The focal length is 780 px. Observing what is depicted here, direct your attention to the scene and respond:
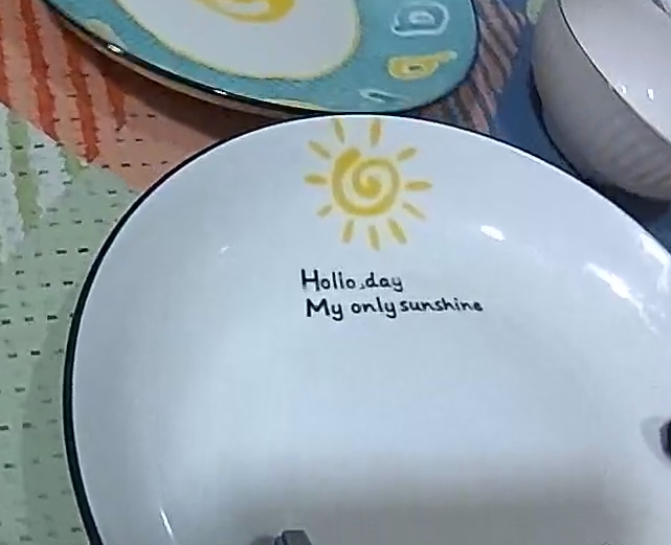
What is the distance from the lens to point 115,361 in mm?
159

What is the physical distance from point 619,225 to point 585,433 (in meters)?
0.066

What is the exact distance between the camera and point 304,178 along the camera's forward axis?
0.216m

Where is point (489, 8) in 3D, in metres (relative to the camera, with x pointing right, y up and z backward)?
(0.085, 0.140, -0.395)

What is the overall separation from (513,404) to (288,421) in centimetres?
7.1

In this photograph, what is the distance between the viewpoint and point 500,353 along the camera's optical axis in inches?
8.93

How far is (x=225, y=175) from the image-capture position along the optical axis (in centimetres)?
20.0

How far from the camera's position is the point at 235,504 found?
0.166 m

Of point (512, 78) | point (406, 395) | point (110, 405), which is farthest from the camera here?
point (512, 78)

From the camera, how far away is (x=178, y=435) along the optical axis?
16.6 centimetres

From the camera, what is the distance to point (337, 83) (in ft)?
0.973

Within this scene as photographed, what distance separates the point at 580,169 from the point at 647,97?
7.1cm

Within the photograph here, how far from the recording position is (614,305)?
0.774 feet

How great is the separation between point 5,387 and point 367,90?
0.574 ft

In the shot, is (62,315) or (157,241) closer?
(157,241)

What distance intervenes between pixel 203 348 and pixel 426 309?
0.072 m

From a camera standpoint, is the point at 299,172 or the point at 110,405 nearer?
the point at 110,405

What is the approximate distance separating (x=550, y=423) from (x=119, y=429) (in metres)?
0.128

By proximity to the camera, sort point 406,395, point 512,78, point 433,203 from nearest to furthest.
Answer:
1. point 406,395
2. point 433,203
3. point 512,78

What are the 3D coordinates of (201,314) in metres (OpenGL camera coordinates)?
(-0.032, -0.010, -0.184)

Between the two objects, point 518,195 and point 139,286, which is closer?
point 139,286

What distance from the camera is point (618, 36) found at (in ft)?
1.202

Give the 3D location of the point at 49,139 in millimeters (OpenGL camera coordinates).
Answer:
(-90, 45, -238)
